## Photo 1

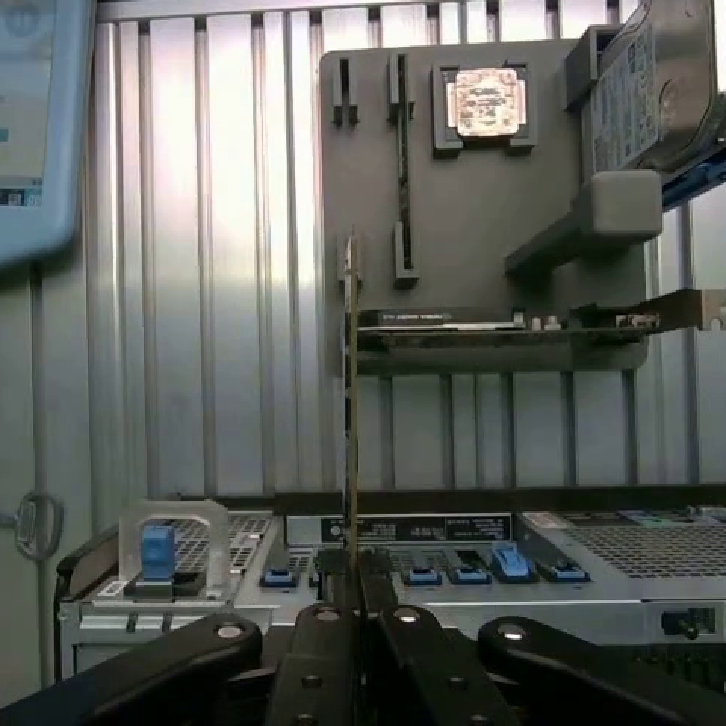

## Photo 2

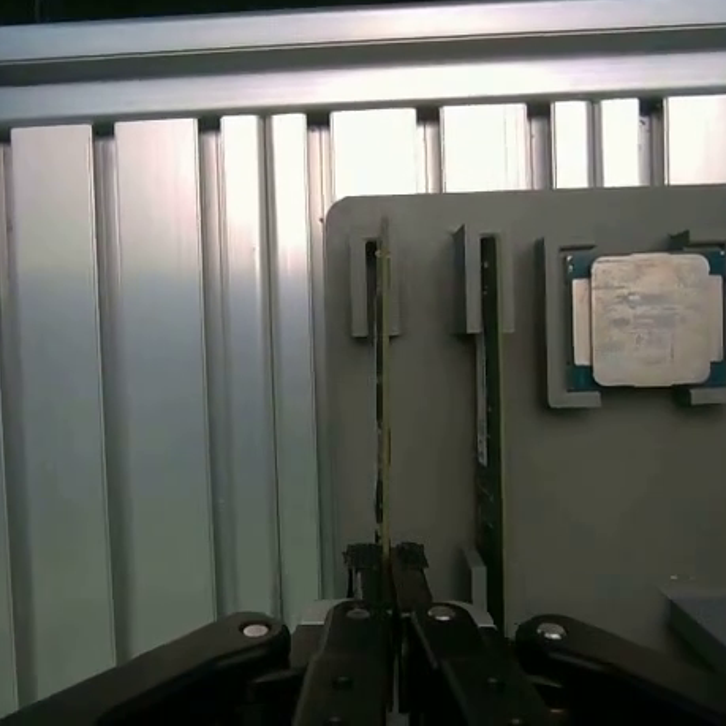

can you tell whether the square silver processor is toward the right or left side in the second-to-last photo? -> right
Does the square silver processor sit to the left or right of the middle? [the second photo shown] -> right
